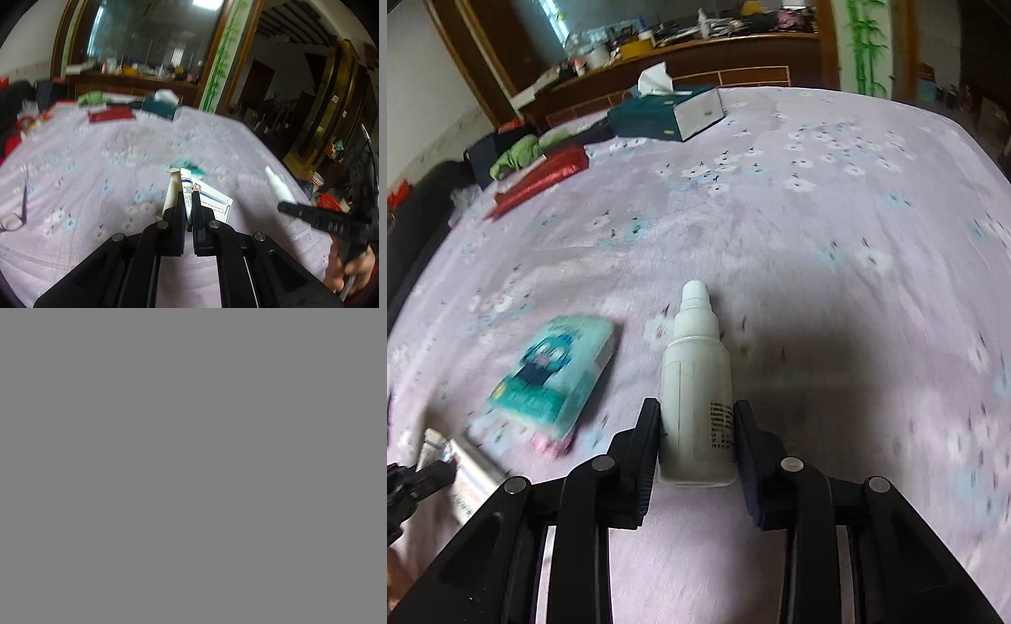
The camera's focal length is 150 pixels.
Taking the ointment tube seen at (186, 189) as the closer one, how much farther is point (73, 156)? No need to be exact. Tell me briefly. by 5 inches
What distance separates point (78, 163) from the camera? No need to be exact. Tell me briefly. About 9 inches from the camera.
I need to know if point (224, 123) is closer than 60 inches to the camera. Return a boolean. True
